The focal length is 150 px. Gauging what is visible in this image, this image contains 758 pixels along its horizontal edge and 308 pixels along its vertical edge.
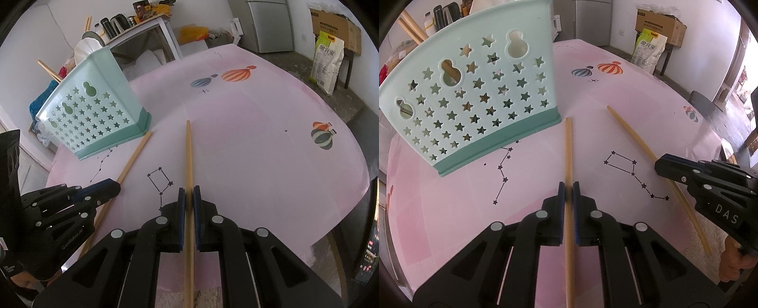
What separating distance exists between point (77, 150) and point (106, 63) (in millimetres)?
181

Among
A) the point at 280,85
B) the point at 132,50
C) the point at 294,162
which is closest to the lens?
the point at 294,162

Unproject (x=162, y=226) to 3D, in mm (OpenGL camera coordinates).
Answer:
(-13, -35, -68)

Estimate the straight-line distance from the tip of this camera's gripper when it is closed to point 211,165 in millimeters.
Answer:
39

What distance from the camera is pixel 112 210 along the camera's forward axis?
5.88 inches

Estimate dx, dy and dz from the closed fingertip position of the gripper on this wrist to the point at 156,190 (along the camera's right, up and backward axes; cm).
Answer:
(-3.4, 0.2, -1.9)

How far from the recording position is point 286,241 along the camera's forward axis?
0.258 feet

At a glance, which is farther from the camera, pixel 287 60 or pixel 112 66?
pixel 287 60

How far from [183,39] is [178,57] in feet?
3.410

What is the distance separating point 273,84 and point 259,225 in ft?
0.707

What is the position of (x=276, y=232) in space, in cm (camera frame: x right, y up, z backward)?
(6.8, -5.7, -8.6)

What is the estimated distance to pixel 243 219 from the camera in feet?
0.338

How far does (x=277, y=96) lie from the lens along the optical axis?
171 millimetres

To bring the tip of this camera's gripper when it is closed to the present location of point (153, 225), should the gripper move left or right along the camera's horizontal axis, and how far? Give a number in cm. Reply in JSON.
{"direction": "left", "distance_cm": 1.9}

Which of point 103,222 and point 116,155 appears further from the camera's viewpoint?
point 116,155

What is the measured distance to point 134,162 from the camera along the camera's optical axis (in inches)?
7.28

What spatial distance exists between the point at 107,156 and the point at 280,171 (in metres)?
0.240

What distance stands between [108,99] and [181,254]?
194 millimetres

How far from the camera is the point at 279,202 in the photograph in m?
0.099

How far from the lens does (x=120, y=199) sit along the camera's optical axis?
0.155 metres

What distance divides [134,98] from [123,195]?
0.143 metres

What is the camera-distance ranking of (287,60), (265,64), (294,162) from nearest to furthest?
(294,162) < (265,64) < (287,60)

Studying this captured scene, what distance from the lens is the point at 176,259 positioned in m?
0.099

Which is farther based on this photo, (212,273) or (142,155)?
(142,155)

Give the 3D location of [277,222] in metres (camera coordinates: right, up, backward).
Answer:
(0.070, -0.051, -0.091)

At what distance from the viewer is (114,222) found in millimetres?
139

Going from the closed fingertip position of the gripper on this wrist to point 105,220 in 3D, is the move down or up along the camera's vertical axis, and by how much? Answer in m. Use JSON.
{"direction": "down", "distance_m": 0.039}
